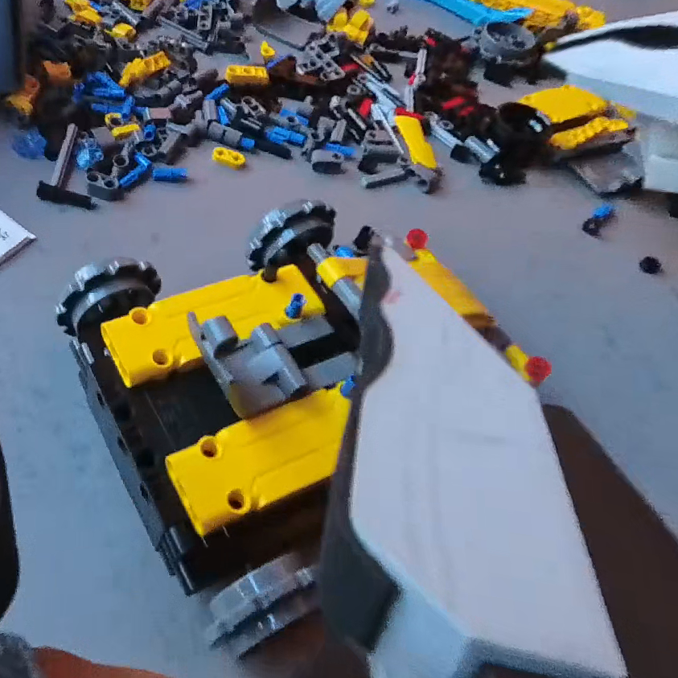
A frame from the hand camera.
Can you tell how far the spot at (79, 142) is from the camera?
Answer:
27.9 cm.
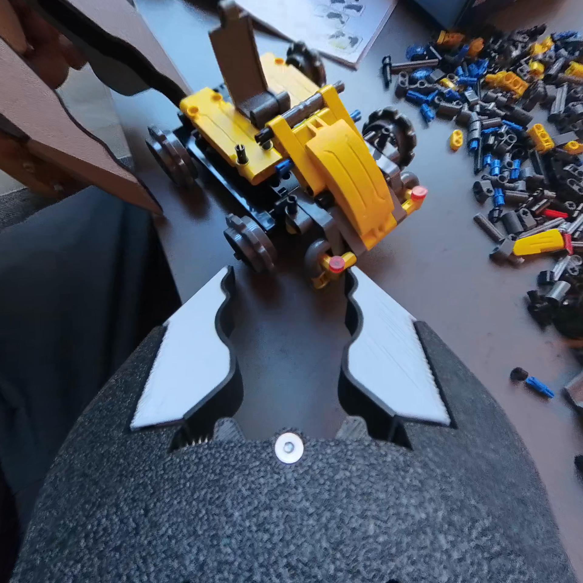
Can you tell how far the spot at (474, 279) is from the camera?
Answer:
16.8 cm.
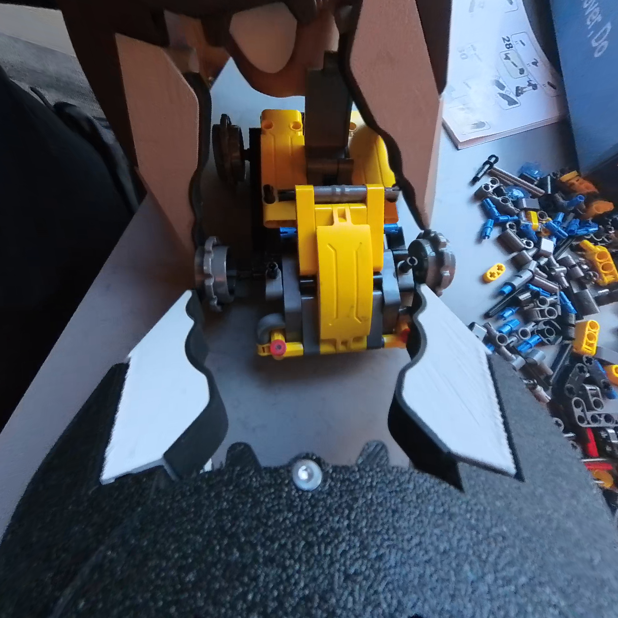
Can you tell how far the spot at (93, 12) is from the camera?
Answer:
7.9 cm.
